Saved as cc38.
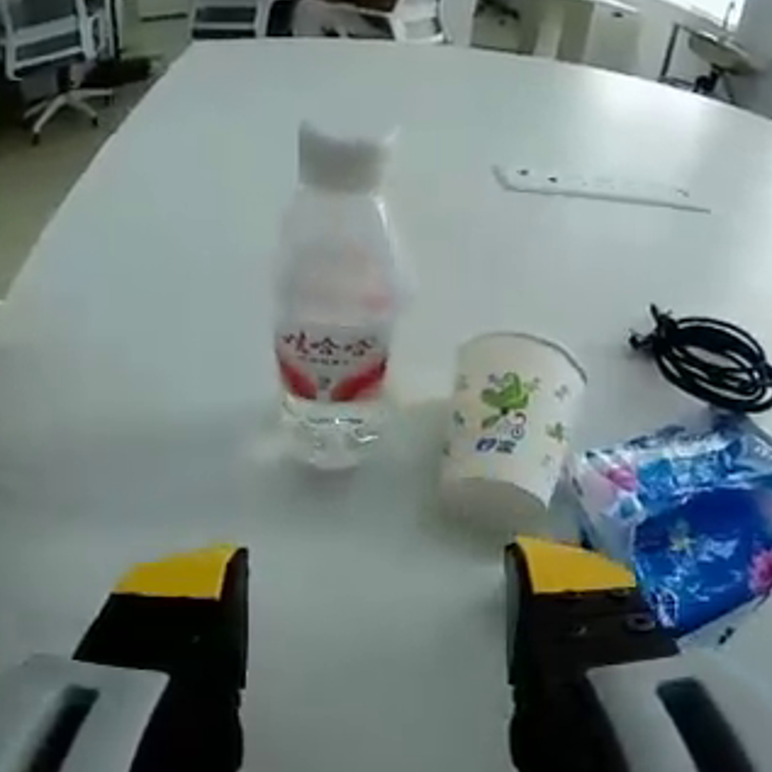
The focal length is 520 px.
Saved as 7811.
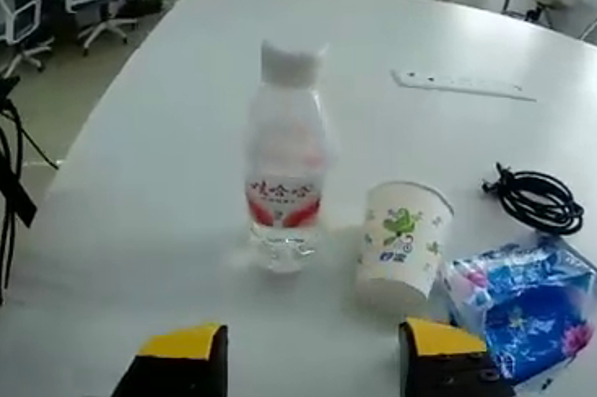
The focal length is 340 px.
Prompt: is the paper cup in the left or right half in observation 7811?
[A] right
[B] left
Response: [A] right

